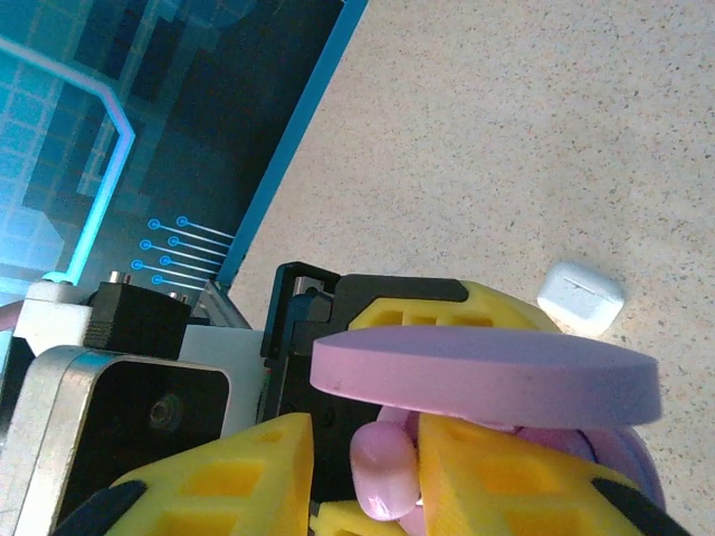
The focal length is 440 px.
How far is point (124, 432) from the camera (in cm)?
9.0
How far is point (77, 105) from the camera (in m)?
0.56
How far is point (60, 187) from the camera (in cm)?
59.4
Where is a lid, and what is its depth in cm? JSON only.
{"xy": [480, 374], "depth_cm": 5.9}
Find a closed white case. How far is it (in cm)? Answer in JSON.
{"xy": [579, 296], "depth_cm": 33.0}
